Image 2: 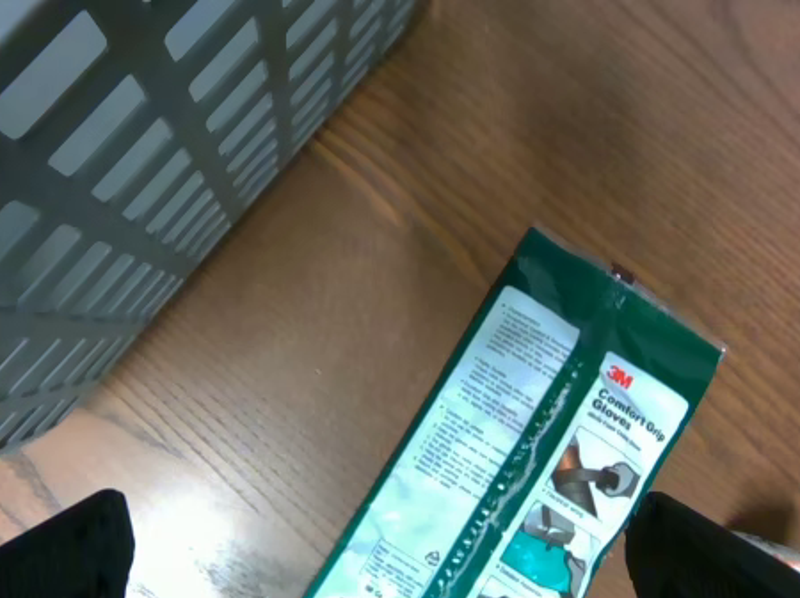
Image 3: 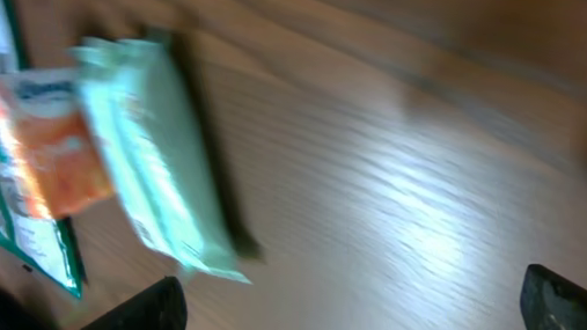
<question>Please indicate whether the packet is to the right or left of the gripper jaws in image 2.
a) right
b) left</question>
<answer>a)</answer>
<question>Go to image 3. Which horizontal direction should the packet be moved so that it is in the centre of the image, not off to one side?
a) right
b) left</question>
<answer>a)</answer>
